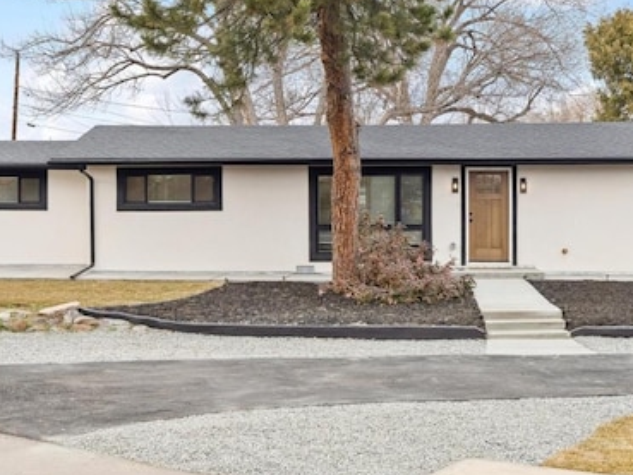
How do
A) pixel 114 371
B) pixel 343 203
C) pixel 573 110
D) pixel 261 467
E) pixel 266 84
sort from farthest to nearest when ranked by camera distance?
pixel 573 110, pixel 266 84, pixel 343 203, pixel 114 371, pixel 261 467

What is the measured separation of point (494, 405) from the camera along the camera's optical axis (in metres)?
7.75

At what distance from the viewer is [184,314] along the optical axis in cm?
1315

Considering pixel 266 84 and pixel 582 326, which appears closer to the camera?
pixel 582 326

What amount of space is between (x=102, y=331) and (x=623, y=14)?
2353cm

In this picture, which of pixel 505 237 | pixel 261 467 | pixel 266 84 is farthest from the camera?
pixel 266 84

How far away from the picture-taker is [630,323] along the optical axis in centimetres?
1187

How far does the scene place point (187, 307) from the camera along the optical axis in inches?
541

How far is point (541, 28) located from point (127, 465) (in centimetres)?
2658

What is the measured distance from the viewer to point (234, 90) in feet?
47.7

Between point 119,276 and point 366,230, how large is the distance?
17.0 ft

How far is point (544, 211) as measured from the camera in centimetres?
1788

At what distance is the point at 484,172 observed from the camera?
1807cm

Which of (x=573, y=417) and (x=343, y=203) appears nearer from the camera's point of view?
(x=573, y=417)

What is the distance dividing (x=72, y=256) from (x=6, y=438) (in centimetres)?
1341

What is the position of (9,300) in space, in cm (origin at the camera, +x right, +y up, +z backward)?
(-485, -100, -1458)

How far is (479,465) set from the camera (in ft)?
19.1

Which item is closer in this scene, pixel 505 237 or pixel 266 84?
pixel 505 237

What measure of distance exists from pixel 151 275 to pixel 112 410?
1038cm

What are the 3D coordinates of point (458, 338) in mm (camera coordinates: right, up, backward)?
(1823, -1293, -11563)

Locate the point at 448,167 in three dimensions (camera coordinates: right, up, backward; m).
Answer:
(2.64, 1.40, -17.94)

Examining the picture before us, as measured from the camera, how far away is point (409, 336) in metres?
11.7

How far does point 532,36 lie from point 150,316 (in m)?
20.9
